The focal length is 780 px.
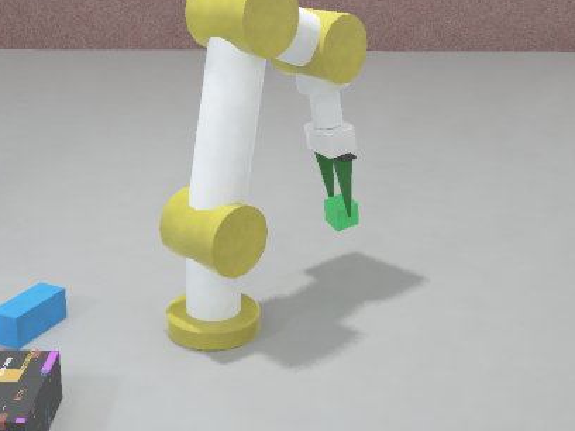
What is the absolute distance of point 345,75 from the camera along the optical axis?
121.6 centimetres

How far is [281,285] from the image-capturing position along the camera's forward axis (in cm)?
135.7

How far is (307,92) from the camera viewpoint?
1237 mm

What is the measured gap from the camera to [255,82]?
107.4 cm

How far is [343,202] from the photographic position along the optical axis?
1.351 metres

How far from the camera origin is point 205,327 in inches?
44.78

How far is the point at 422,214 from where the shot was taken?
170.7 cm

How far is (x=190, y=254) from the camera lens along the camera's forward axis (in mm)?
1117

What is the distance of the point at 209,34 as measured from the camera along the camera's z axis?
106.2cm
